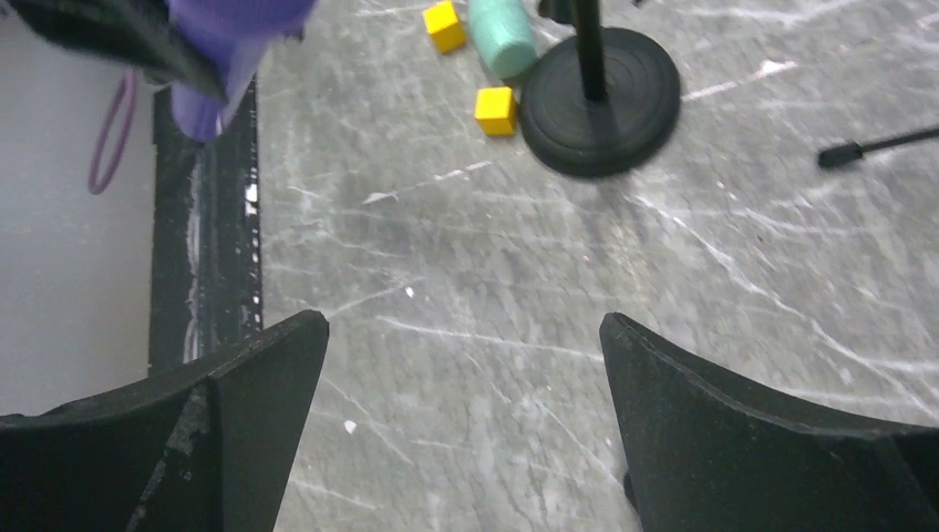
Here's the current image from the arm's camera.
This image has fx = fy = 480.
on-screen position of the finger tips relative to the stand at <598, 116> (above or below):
below
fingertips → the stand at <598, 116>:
23.8 centimeters
